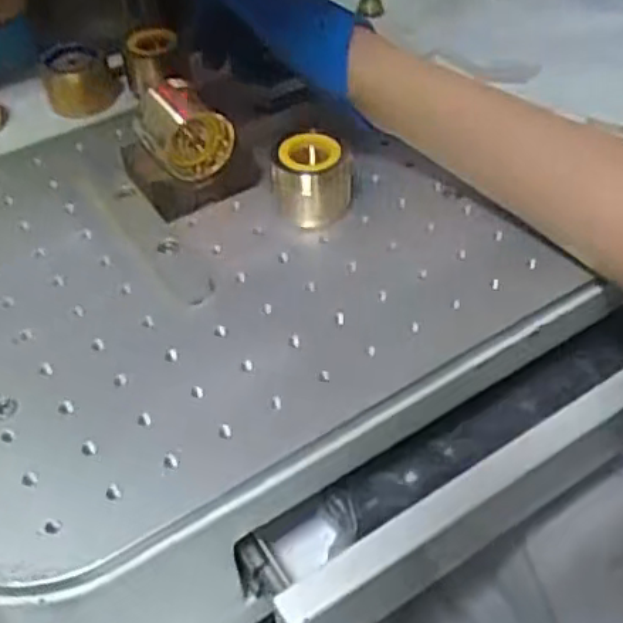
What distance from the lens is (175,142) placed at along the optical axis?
414 millimetres

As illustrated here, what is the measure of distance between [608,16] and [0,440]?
1.578ft

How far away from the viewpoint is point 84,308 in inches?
15.57

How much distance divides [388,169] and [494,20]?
188mm

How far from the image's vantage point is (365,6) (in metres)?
0.591

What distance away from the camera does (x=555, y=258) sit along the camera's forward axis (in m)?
0.408

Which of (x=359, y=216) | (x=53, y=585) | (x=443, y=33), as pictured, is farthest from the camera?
(x=443, y=33)

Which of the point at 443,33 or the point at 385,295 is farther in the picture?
the point at 443,33

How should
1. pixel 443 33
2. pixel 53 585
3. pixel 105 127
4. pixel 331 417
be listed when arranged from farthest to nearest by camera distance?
pixel 443 33 > pixel 105 127 > pixel 331 417 > pixel 53 585

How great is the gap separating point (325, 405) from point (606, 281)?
15.9 cm

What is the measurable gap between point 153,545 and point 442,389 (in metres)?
0.140

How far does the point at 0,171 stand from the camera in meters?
0.468

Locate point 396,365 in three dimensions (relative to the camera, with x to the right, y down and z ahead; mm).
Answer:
(38, 24, 365)

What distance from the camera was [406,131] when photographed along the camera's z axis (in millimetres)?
434

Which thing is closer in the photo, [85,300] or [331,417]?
[331,417]

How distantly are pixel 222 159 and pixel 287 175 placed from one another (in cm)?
4.4

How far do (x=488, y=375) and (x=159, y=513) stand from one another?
0.163 metres

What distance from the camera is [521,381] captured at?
1.419 ft

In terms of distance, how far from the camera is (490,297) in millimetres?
391

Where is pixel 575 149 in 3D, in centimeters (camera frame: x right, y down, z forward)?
(13.0, -7.9, 39.4)

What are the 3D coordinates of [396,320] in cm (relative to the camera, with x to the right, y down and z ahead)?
(4.0, 0.4, 38.5)

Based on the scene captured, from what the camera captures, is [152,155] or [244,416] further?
[152,155]

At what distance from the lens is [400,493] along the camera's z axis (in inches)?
15.70
